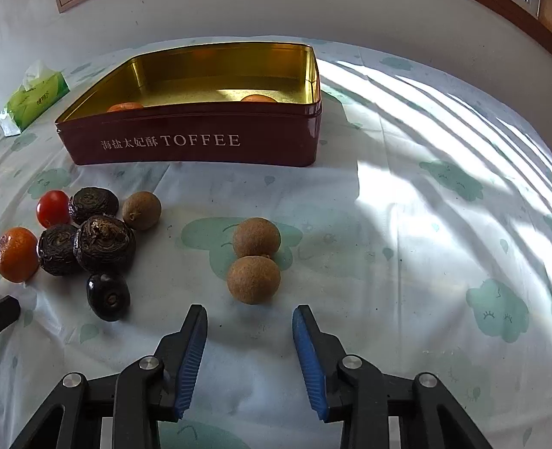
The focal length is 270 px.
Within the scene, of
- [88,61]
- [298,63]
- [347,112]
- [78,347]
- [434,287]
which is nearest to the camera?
[78,347]

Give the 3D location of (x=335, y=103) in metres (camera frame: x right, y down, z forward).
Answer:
(0.067, -0.131, 0.263)

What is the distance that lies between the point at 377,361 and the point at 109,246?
15.3cm

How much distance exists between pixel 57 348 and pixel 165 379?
0.104m

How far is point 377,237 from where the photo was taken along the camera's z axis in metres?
0.157

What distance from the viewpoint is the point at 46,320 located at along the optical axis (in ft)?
0.363

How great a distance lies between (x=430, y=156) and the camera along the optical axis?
215 millimetres

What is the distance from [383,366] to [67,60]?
1.196 meters

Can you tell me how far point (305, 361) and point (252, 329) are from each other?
1.52 inches

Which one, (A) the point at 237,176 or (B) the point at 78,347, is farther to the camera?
(A) the point at 237,176

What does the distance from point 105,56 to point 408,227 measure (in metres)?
0.743

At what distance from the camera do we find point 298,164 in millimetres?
193

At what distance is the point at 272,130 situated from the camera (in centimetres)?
17.1

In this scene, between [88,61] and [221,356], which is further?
[88,61]

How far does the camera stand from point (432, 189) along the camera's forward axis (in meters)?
0.187

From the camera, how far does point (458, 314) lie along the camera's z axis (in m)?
0.126

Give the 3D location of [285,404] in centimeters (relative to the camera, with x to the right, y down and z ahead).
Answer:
(0.6, 8.1, 10.0)

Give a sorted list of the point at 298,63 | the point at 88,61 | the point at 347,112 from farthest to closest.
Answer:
the point at 88,61, the point at 298,63, the point at 347,112

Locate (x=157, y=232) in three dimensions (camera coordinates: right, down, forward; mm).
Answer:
(-75, 4, 155)

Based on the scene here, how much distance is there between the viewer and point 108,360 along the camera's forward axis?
0.104m

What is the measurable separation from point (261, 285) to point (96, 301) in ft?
0.278

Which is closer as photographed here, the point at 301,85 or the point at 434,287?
the point at 434,287

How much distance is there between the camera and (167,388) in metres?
0.061
